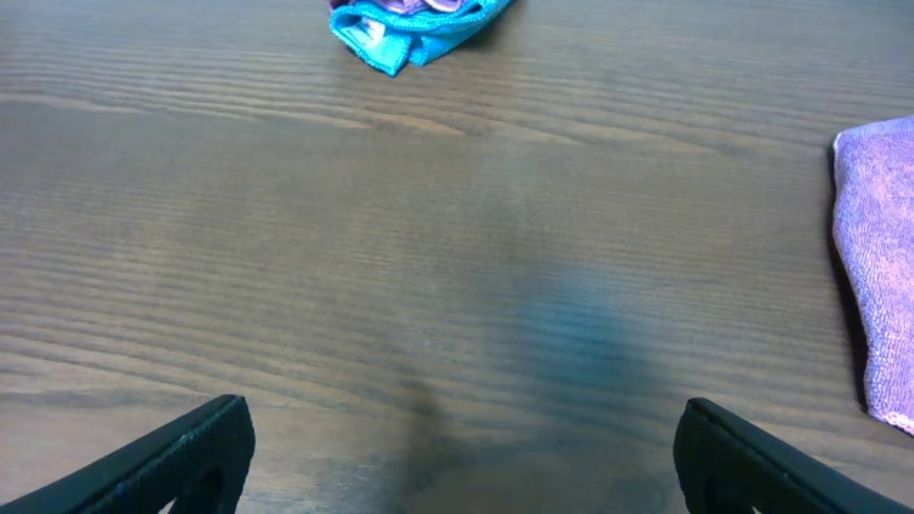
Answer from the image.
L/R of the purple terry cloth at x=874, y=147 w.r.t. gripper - Right.
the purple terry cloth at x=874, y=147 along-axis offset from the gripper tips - 0.195 m.
